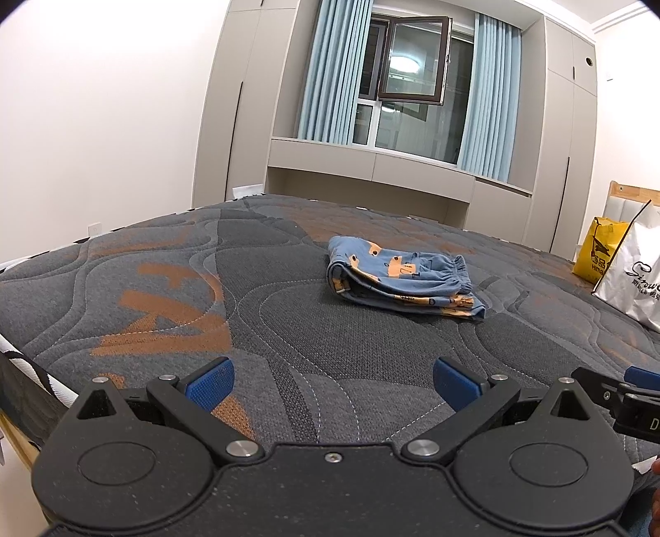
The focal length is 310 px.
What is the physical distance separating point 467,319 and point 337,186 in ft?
6.699

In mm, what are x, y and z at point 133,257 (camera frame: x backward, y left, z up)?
(-382, 298, 41)

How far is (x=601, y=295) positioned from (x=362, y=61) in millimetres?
2348

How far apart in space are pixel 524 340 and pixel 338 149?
1.813 meters

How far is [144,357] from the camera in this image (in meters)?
0.189

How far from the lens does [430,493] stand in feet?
0.156

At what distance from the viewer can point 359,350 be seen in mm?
266

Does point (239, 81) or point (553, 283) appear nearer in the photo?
point (553, 283)

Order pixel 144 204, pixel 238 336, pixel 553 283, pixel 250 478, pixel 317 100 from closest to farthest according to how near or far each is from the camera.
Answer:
pixel 250 478, pixel 238 336, pixel 553 283, pixel 144 204, pixel 317 100

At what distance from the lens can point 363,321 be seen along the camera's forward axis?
1.044 feet

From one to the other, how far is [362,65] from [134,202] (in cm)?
198.0

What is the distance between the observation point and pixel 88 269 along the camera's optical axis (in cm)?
32.3

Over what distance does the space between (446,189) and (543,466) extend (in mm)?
2066

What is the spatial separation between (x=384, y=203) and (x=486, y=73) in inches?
59.51

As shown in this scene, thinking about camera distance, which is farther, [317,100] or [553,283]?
[317,100]

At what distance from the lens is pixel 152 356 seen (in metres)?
0.193

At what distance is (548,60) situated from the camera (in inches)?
56.16

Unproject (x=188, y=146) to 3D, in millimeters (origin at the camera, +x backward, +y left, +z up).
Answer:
(-1802, 1022, 961)

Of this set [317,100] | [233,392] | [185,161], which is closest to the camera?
[233,392]

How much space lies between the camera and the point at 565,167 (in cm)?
169.4

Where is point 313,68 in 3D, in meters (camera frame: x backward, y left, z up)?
(-2.055, 0.185, 1.760)

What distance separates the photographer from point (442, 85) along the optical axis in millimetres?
1909

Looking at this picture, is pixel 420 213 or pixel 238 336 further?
pixel 420 213
